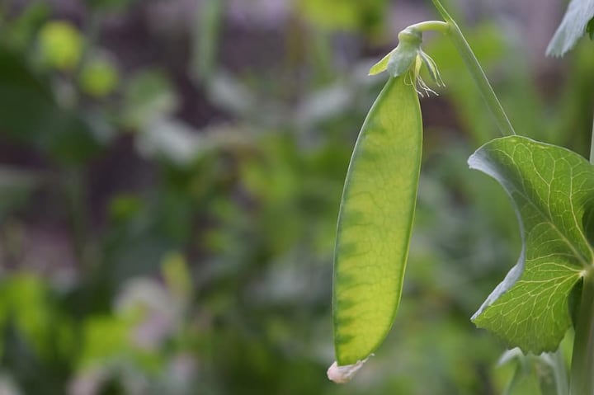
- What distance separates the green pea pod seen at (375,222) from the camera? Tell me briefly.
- About 246 millimetres.
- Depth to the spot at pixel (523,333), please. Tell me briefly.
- The spot at pixel (523,333) sits about 263 millimetres away.
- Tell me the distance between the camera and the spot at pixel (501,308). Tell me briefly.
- It's about 260 millimetres away.
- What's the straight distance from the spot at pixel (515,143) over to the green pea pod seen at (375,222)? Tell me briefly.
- I'd say 34 millimetres.
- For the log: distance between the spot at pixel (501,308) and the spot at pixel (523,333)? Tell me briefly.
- I get 9 millimetres.
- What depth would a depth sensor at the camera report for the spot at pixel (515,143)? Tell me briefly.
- Approximately 246 millimetres.
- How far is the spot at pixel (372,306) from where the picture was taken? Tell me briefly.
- The camera is 247 millimetres from the spot at pixel (372,306).
